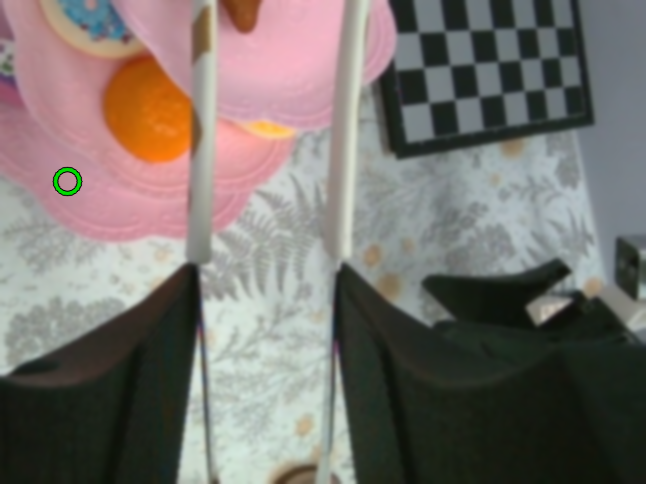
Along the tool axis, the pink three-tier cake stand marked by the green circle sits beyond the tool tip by 17.6 cm.
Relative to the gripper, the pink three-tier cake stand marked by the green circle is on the left.
